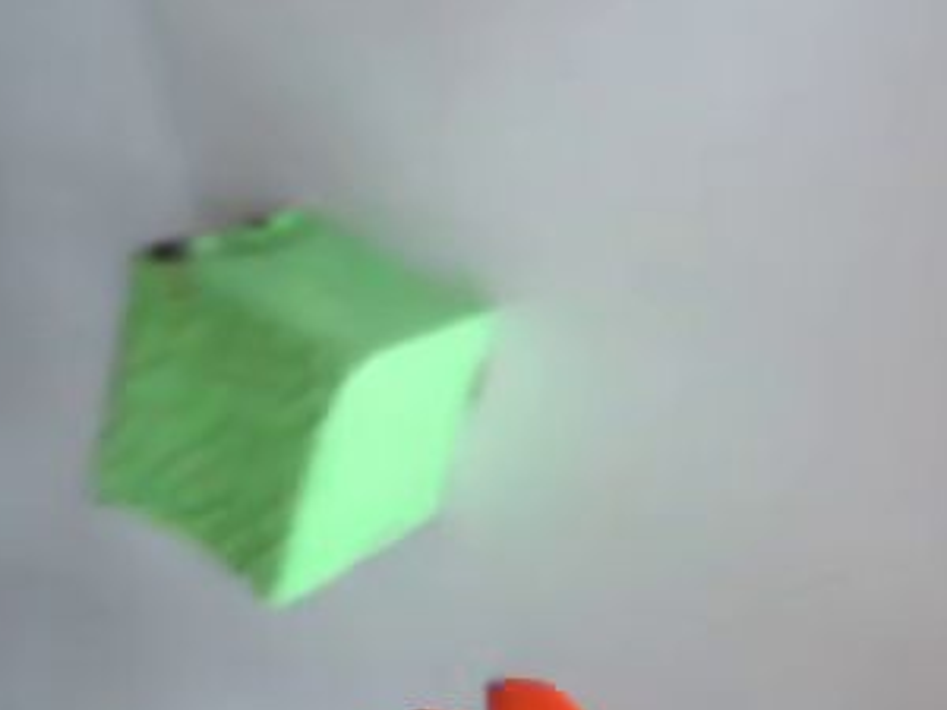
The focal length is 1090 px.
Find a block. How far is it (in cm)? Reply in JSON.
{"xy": [298, 370], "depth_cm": 11.5}
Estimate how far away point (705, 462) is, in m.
0.127
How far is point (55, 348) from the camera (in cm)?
18.7
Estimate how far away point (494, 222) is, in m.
0.135
